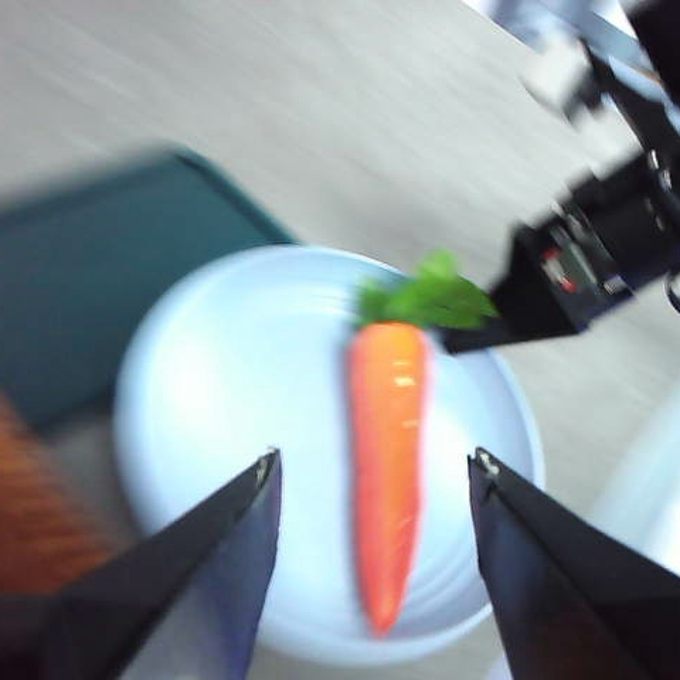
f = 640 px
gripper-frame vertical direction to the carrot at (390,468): down
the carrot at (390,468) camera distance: 297mm
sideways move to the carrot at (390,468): 6mm to the right
